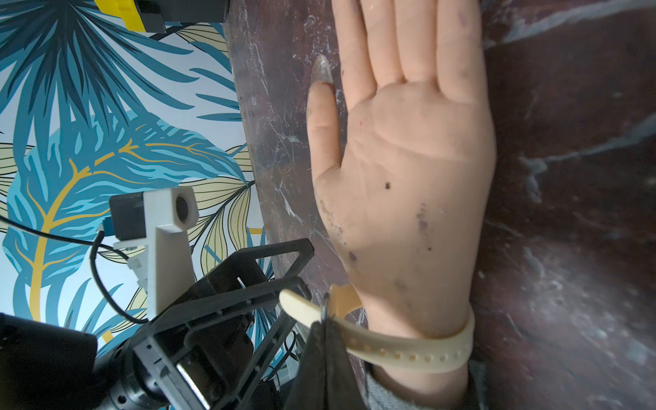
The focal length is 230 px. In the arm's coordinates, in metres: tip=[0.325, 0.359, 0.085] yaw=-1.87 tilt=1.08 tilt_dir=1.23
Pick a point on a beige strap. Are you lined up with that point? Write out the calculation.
Beige strap: at (422, 355)
Where the gripper would land if it went straight down: (373, 308)
Offset right in the picture ≈ 0.024 m
Offset up in the picture ≈ -0.001 m
Picture right, in the arm's axes = (cos(yaw), sin(yaw)) = (cos(-1.87), sin(-1.87)) = (-0.295, -0.956)
Picture up, in the arm's axes = (-sin(yaw), cos(yaw)) = (0.956, -0.295)
Move = offset right * picture right + offset up * picture up = 0.024 * (-0.295, -0.956) + (-0.001) * (0.956, -0.295) = (-0.008, -0.023) m
New position = tip + move = (0.325, 0.359) + (-0.008, -0.023) = (0.317, 0.336) m
Length of the move = sqrt((-0.008)^2 + (-0.023)^2) = 0.024 m
Lined up (within 0.02 m)? 0.024 >= 0.02, so no
